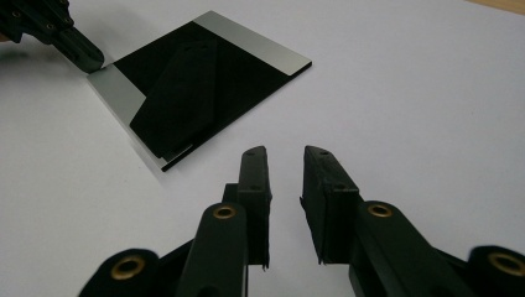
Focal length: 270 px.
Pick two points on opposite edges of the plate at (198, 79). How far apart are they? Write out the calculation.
Real size ≈ 16.2 cm
Edges: (123, 126), (254, 31)
Size in the image = √((254 − 123)² + (126 − 31)²) = 162 px
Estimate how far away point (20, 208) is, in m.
0.189
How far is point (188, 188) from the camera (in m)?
0.185
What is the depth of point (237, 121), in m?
0.216
